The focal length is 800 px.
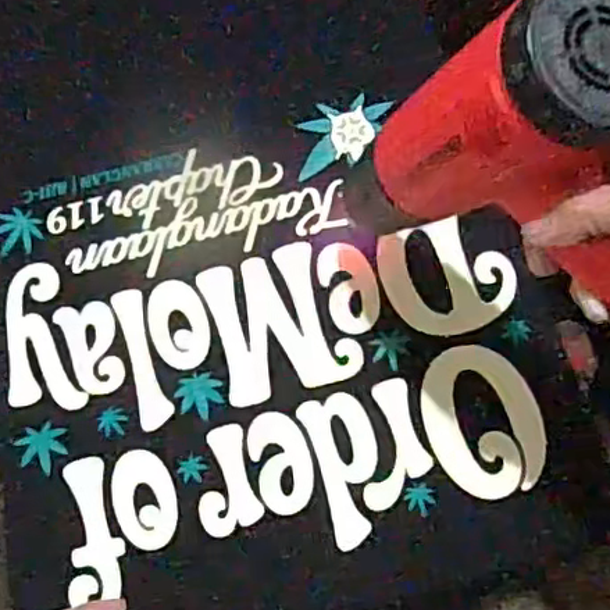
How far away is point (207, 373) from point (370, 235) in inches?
6.19

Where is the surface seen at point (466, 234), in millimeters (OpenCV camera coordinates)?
(117, -52, 602)

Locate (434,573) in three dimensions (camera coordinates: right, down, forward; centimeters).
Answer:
(8.4, 17.6, 53.4)

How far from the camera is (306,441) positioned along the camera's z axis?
55.4 centimetres

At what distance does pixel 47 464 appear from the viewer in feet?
1.757

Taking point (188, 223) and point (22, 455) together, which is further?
point (188, 223)

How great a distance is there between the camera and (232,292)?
0.581 meters

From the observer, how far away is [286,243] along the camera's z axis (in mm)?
596

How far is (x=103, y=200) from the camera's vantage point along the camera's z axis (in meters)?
0.599

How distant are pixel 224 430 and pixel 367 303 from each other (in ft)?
0.450

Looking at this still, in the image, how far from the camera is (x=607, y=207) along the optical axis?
35.5 cm

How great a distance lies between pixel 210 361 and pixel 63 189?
0.178 m

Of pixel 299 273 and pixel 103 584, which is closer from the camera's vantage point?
pixel 103 584

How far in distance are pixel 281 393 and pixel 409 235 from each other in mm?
152

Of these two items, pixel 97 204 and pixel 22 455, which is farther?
pixel 97 204

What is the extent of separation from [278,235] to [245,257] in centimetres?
3.0

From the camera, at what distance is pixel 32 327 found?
0.562 m

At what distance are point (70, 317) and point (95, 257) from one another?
4.9 centimetres

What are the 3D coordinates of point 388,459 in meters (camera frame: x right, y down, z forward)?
(0.056, 0.106, 0.554)

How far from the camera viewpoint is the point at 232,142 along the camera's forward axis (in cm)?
62.5

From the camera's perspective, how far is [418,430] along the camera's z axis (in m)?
0.562
